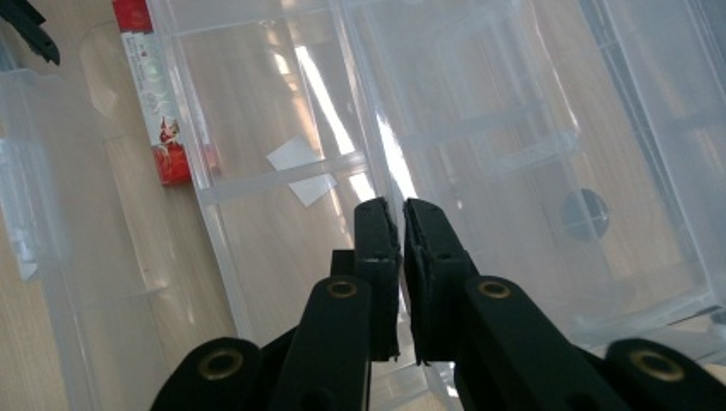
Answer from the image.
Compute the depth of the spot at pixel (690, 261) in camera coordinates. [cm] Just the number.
34.5
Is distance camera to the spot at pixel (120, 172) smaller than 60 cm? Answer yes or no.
yes
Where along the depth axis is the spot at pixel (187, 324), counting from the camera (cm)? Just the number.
27.3
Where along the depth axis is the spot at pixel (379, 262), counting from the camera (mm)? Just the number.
82
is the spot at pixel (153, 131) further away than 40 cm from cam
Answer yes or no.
no
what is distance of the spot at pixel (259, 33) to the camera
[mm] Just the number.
313
